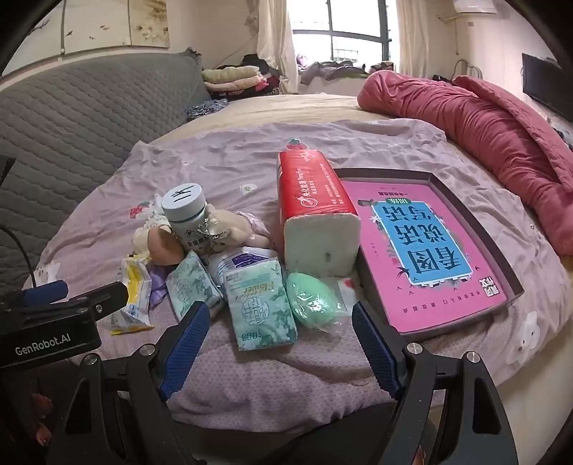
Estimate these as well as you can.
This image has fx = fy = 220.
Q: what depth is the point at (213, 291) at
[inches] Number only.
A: 7.8
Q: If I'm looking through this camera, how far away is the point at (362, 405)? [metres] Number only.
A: 0.166
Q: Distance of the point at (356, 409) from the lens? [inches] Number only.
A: 6.5
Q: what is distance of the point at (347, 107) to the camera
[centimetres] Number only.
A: 104.3
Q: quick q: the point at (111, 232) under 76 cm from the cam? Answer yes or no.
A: yes
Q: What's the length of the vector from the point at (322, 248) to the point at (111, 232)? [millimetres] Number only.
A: 390
